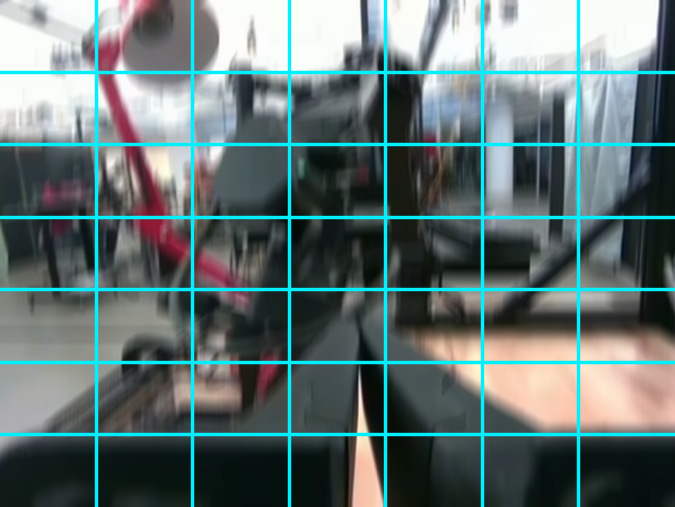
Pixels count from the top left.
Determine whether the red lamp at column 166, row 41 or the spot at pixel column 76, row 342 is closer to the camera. The red lamp at column 166, row 41.
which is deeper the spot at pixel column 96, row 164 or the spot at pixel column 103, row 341 The spot at pixel column 96, row 164.
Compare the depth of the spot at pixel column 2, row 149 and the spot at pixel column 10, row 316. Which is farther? The spot at pixel column 2, row 149.
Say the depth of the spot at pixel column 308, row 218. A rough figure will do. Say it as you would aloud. Thirty-one centimetres.
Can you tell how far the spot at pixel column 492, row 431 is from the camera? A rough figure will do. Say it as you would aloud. Six centimetres.
